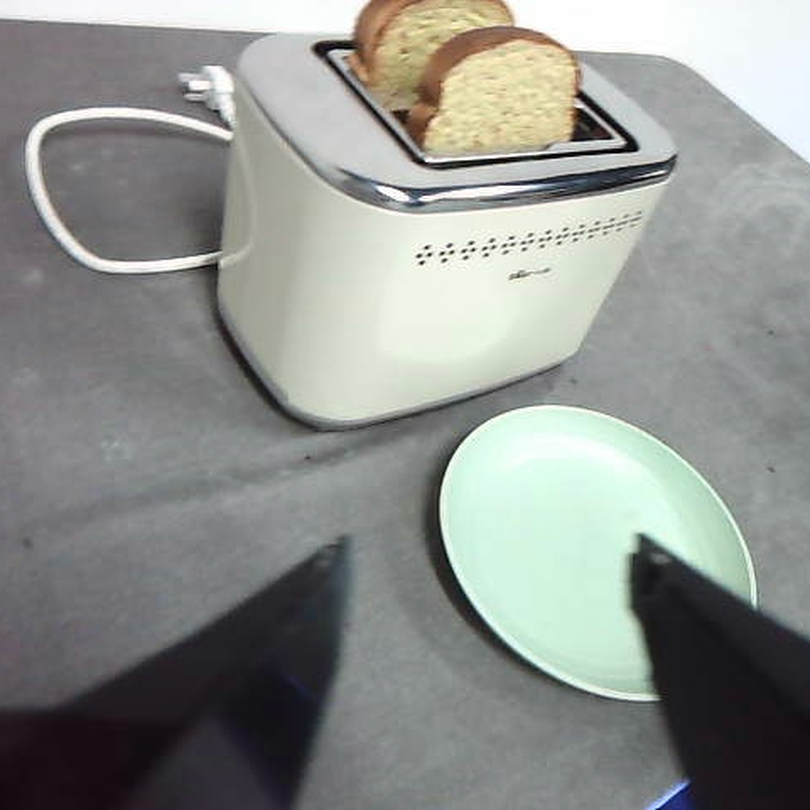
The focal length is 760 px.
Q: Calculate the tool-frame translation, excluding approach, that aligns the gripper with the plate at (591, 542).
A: Right: 6.2 centimeters and down: 17.3 centimeters.
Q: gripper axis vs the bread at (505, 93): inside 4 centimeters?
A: No.
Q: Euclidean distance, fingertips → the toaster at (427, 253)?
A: Around 27.0 centimeters.
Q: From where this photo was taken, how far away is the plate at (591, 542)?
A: Around 47.3 centimeters.
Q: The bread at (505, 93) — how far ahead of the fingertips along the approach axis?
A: Around 31.8 centimeters.
